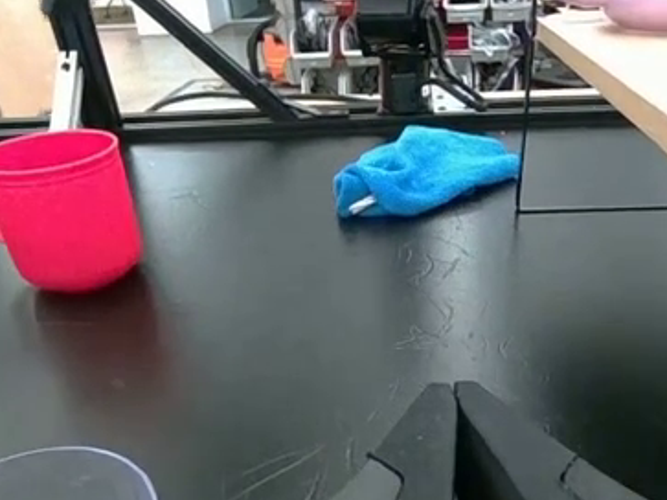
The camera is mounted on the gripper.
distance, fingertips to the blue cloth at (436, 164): 442 mm
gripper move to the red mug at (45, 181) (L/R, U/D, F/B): 220 mm to the left; 0 mm up; 262 mm forward
